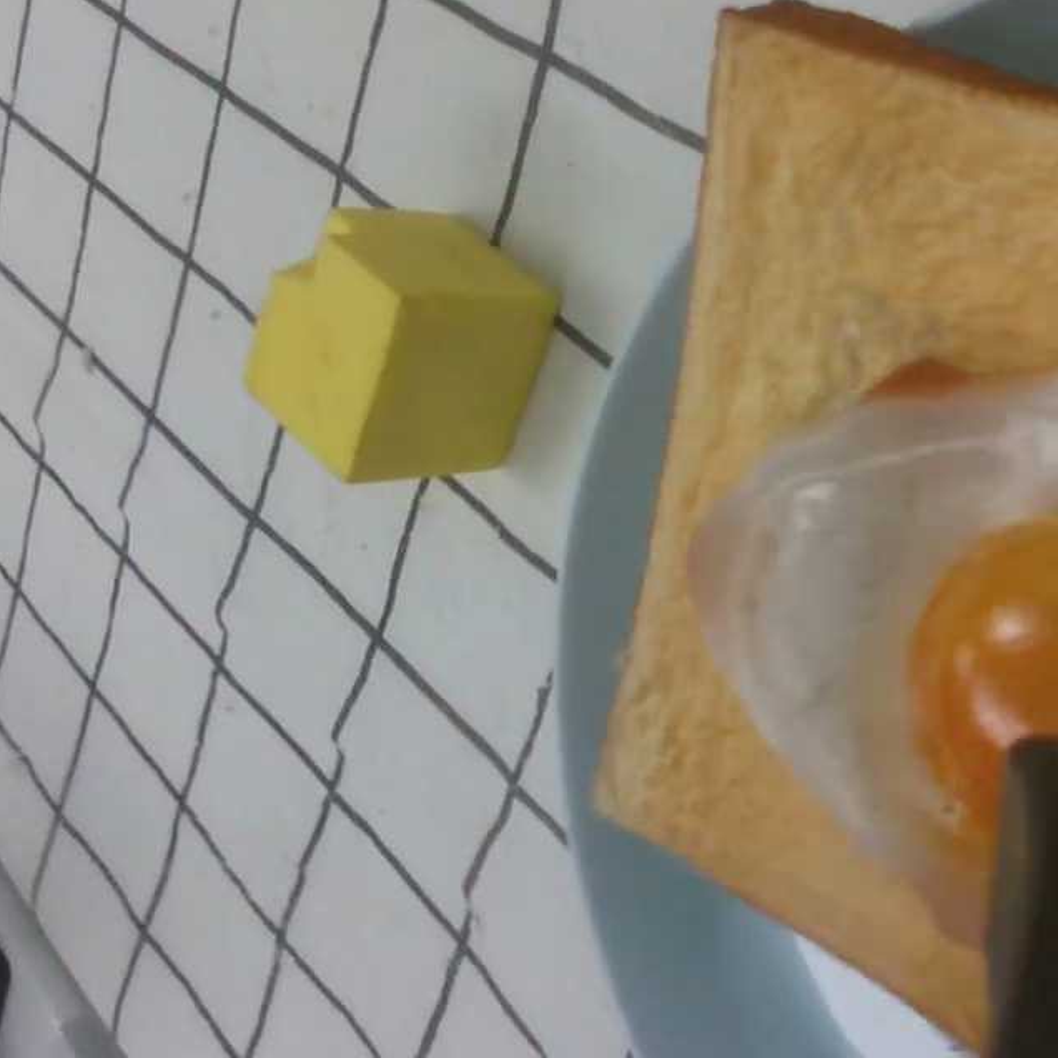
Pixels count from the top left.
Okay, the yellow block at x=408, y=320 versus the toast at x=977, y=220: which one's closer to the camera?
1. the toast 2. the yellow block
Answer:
1. the toast
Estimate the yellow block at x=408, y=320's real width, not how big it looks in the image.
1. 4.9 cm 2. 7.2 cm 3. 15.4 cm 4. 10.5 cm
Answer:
1. 4.9 cm
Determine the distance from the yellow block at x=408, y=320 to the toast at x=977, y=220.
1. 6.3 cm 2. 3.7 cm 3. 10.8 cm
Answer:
3. 10.8 cm
